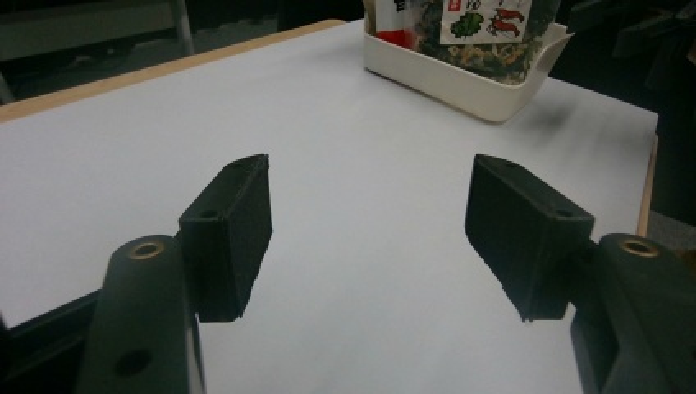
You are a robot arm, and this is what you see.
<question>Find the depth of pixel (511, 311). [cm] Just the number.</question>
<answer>23.4</answer>
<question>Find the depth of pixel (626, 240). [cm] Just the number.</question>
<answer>7.2</answer>
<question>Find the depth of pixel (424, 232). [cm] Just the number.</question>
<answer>27.9</answer>
